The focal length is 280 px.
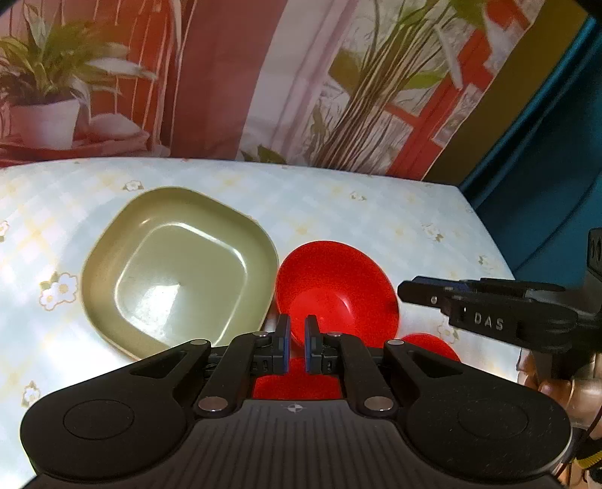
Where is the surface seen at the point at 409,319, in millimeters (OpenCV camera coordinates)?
(132, 83, 287)

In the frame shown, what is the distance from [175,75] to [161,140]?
0.109m

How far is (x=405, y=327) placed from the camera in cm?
28.0

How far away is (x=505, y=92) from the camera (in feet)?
1.213

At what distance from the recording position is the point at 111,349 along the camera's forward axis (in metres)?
0.173

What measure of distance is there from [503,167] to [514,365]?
0.492 m

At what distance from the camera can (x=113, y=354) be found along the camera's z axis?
0.172 m

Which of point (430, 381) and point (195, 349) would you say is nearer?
point (430, 381)

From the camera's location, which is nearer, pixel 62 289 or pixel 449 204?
pixel 62 289

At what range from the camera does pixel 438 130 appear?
42.6 cm

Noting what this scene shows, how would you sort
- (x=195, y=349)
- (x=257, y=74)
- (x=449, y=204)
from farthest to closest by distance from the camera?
(x=449, y=204), (x=257, y=74), (x=195, y=349)

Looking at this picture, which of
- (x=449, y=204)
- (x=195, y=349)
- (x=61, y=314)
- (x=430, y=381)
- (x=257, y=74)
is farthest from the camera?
(x=449, y=204)

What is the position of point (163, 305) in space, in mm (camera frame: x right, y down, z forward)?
(-105, 48, 206)

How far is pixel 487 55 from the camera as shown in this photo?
28.6cm

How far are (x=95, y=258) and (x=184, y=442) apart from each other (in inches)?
7.13

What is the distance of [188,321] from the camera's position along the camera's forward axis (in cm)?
20.5

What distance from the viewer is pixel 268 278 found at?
0.709ft

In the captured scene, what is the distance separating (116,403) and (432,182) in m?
0.645

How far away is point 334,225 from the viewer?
0.338 meters

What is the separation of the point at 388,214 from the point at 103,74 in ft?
1.455

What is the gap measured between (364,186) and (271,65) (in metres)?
0.226

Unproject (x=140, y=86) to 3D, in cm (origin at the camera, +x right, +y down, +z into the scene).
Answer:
(-19.9, -21.0, 28.1)

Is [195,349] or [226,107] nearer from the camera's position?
[195,349]
